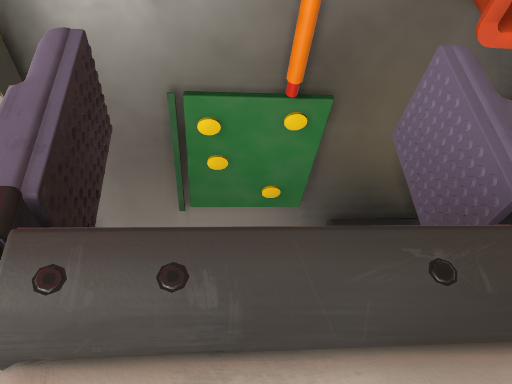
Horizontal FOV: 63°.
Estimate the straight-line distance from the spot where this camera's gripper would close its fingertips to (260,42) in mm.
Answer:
261

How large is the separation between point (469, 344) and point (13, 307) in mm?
67

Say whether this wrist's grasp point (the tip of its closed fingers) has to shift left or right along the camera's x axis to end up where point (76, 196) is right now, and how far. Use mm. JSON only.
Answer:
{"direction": "left", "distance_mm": 45}

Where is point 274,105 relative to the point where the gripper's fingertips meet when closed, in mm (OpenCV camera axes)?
(16, -56, 293)

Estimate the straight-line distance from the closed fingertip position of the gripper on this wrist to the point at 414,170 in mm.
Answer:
53

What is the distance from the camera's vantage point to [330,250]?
6.9 centimetres

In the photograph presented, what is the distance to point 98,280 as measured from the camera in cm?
6.2

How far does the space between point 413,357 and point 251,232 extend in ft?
0.099

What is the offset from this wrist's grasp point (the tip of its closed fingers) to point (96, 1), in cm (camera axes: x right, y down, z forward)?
(-12.7, -11.8, 20.1)

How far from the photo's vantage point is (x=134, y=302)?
6.1cm

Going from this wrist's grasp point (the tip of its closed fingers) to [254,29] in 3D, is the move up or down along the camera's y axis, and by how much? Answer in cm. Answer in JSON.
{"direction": "up", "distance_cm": 10.8}

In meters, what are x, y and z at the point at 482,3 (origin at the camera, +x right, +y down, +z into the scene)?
(0.171, -0.142, 0.316)

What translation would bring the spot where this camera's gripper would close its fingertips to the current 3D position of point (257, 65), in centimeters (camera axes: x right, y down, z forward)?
(-0.1, -8.6, 26.1)

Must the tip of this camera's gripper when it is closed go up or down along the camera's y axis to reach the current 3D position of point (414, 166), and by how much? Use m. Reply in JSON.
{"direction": "down", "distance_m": 0.023}

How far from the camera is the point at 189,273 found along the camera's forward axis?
0.064m

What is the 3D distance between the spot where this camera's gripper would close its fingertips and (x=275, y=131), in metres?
0.327

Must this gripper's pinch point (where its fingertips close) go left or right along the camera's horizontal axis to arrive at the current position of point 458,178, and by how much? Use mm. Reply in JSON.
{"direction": "right", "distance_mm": 50}

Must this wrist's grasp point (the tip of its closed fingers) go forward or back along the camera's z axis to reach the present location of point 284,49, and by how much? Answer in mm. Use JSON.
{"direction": "forward", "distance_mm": 249}

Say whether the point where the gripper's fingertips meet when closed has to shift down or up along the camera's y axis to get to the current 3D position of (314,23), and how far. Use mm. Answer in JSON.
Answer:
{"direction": "up", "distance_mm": 106}

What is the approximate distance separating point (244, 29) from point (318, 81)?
0.305ft
